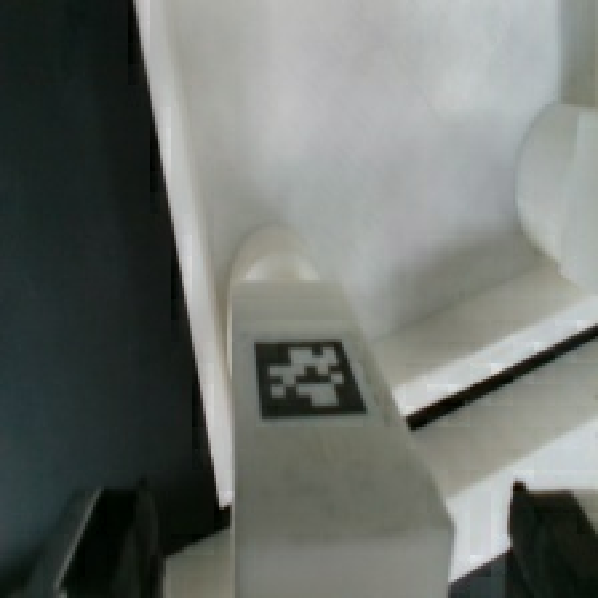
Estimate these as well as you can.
**Point (113, 132) — depth? Round it.**
approx. 0.14 metres

**The tabletop at (321, 134) — depth? Round it.**
approx. 0.15 metres

**Point (185, 44) — depth? Round it.**
approx. 0.14 metres

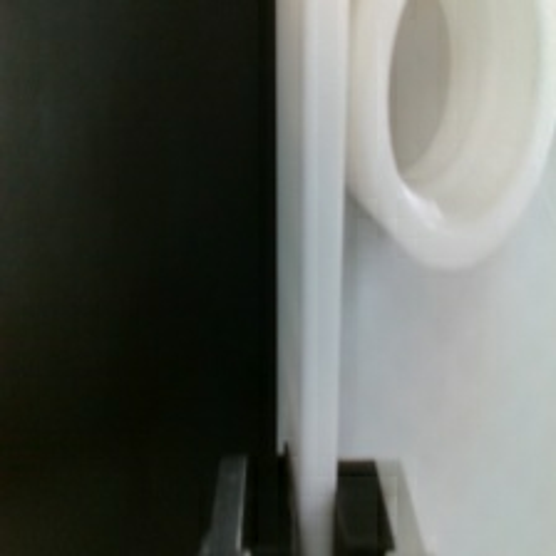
**Point (3, 485) — depth? Round it.**
approx. 0.11 metres

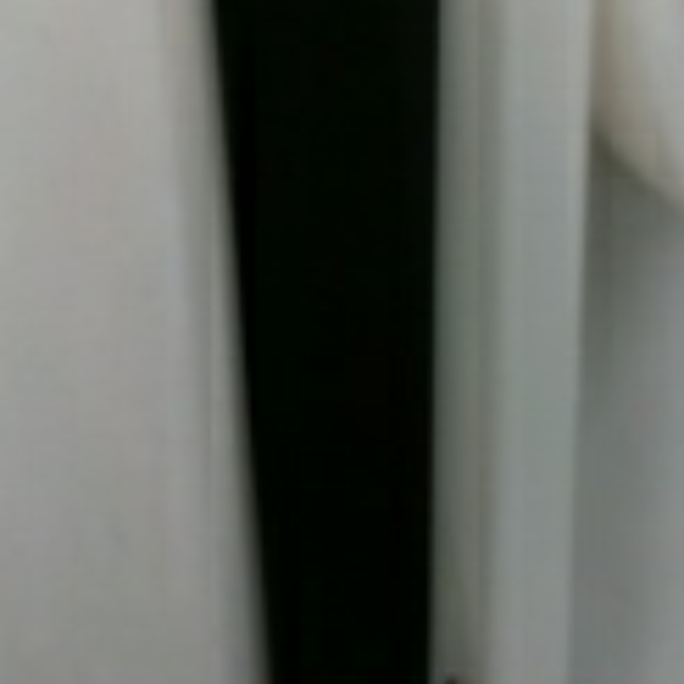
**Point (631, 553) — depth? Round it.**
approx. 0.08 metres

